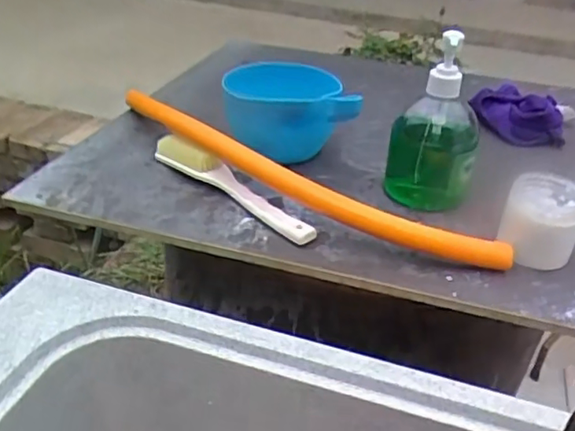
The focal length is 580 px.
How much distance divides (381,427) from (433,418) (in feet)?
0.138

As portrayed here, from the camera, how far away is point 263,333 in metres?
0.490

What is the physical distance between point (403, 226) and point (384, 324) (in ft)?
0.396

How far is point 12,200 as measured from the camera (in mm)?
578

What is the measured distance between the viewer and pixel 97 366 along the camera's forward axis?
49.7 cm

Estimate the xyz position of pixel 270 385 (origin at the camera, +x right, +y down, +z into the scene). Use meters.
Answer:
(-0.013, 0.139, 0.476)

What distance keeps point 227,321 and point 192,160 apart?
194 mm

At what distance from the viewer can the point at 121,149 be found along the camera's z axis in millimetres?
672

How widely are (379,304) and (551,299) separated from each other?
0.155 metres

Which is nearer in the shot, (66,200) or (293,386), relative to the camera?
(293,386)

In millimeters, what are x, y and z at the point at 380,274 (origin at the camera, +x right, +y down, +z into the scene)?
(80, 51, 502)

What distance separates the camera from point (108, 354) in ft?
1.624

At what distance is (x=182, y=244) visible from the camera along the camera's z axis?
54.0 centimetres

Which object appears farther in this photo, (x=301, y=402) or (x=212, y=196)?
(x=212, y=196)

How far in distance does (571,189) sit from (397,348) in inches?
8.80

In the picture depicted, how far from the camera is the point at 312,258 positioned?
0.512m

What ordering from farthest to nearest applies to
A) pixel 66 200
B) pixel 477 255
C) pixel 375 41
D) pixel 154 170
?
1. pixel 375 41
2. pixel 154 170
3. pixel 66 200
4. pixel 477 255

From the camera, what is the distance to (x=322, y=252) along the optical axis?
521 mm

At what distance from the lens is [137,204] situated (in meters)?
0.570

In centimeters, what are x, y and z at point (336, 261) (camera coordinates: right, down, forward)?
(4.3, 4.0, 51.3)

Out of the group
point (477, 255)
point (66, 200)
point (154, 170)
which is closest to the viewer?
point (477, 255)

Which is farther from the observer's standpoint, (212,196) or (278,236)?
(212,196)

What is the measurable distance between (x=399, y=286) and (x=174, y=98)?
51.8 cm
